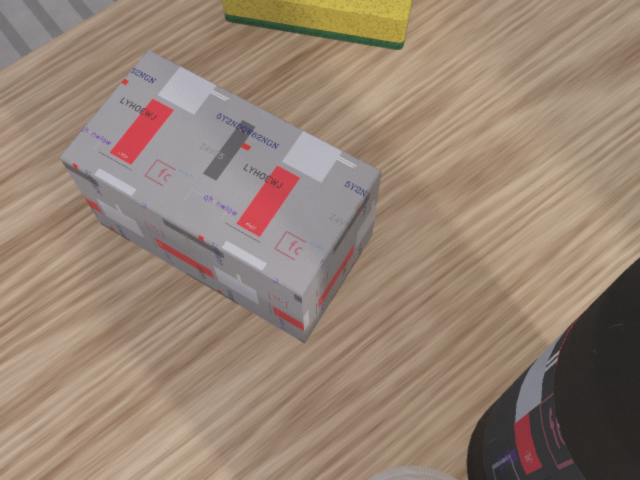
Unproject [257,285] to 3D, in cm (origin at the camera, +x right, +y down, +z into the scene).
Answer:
(-2.7, 2.0, 34.6)

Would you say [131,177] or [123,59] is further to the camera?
[123,59]

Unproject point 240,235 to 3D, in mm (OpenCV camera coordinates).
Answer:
(-33, -2, 332)

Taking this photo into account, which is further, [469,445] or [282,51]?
[282,51]

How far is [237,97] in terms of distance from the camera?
0.36 m

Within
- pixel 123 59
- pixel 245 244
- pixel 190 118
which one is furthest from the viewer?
pixel 123 59

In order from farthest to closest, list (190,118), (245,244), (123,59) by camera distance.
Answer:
(123,59)
(190,118)
(245,244)

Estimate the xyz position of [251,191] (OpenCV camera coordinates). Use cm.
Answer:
(-2.9, -2.1, 34.0)

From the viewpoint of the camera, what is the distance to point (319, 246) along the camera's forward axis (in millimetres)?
330

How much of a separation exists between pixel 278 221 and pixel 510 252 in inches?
5.40

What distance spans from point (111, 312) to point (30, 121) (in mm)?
123

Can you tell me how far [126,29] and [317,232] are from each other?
20.9cm

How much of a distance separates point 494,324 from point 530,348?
2.1 centimetres

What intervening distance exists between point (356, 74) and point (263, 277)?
0.17m

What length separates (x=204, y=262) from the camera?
0.36 metres

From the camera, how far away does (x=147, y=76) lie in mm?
363

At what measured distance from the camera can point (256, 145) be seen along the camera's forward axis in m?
0.35

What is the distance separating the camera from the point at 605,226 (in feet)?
1.36

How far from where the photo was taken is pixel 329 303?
0.40 m

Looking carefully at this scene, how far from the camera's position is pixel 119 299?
399 millimetres

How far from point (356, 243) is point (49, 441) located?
6.73 inches

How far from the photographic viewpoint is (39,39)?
1275 millimetres

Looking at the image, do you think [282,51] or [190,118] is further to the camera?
[282,51]
